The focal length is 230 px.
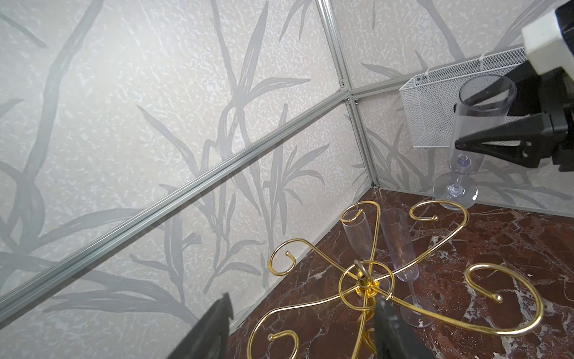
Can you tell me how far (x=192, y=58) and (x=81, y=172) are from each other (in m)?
0.340

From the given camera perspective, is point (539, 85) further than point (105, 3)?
No

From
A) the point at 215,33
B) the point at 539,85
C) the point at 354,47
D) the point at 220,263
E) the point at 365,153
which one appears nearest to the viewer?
the point at 539,85

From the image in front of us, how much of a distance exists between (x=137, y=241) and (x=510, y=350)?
76.9cm

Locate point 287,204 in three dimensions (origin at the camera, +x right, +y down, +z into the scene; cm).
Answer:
(0.6, 7.8, 80.5)

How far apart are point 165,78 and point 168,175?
0.216 meters

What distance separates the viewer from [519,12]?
47.1 cm

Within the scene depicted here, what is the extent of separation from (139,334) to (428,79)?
971 mm

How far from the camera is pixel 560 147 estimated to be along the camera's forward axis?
0.205m

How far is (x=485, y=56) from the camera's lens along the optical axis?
52.2 cm

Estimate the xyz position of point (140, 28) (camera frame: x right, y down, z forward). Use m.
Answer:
(-0.322, -0.313, 0.539)

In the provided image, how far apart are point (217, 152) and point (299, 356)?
51.2 centimetres

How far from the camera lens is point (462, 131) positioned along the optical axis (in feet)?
0.879

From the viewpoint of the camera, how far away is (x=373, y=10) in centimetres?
69.4

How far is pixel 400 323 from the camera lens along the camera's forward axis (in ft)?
0.247

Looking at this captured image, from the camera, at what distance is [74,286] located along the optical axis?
1.699 ft

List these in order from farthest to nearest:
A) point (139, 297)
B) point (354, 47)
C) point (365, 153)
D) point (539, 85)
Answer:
point (365, 153)
point (354, 47)
point (139, 297)
point (539, 85)

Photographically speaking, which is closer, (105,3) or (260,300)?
(105,3)

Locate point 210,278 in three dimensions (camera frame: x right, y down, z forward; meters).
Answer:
(-0.212, 0.259, 0.675)

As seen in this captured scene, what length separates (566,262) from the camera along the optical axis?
443 mm

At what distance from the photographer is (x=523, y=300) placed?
427mm

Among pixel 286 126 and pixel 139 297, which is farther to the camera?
pixel 286 126

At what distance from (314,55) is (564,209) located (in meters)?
0.831
